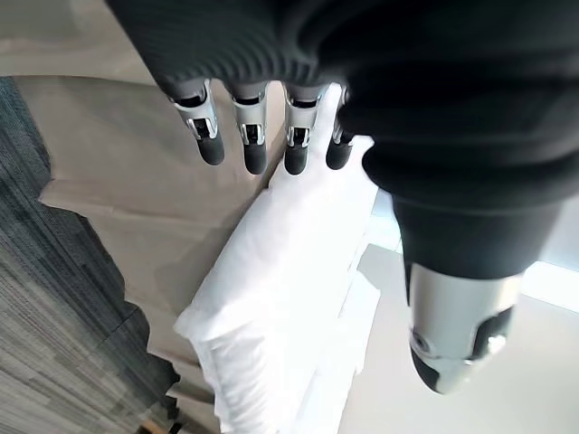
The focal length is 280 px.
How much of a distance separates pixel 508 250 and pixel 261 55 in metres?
0.07

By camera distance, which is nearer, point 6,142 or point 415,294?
point 415,294

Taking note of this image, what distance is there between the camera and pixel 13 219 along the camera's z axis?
0.60m

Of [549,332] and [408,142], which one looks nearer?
[408,142]

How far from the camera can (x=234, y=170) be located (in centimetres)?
31.3

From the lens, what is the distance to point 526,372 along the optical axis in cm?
116.9

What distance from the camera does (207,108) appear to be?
0.13m

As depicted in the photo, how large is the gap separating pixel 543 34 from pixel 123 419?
5.014ft

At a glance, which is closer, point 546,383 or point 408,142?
point 408,142

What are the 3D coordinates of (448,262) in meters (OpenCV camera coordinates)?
(0.036, 0.007, 0.068)

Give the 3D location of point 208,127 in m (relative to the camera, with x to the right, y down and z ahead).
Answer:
(-0.043, -0.052, 0.141)

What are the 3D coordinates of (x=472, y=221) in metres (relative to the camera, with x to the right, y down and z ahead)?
(0.038, -0.002, 0.060)

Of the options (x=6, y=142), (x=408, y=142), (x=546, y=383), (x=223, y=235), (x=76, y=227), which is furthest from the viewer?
(x=546, y=383)

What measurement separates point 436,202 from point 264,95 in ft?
0.34

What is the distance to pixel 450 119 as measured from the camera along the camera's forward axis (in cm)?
5.2

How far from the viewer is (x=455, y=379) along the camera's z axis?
0.09m

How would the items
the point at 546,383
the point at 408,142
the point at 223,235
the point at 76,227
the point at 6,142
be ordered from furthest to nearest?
the point at 546,383 > the point at 76,227 > the point at 6,142 > the point at 223,235 > the point at 408,142

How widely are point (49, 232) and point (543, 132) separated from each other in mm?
874

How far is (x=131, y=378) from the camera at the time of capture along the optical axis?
1.09 metres

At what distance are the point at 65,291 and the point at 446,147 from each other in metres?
0.97

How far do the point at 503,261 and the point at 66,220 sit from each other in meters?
0.86

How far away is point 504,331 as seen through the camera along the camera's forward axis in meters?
0.07

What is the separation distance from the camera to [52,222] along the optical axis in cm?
66.0
